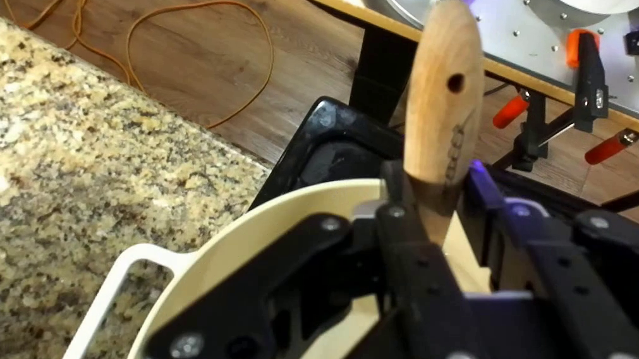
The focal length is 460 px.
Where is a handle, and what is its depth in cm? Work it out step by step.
Position in the image: (445, 94)
Edge pixels: (406, 116), (479, 125)
Apparent size = √((479 - 406)² + (125 - 116)²) = 74 px
Actual size ≈ 2.3 cm
Depth = focal length · actual size / apparent size = 460 · 2.3 / 74 = 14.3 cm
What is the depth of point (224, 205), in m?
0.419
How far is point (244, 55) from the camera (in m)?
1.413
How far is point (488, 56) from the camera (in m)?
0.453
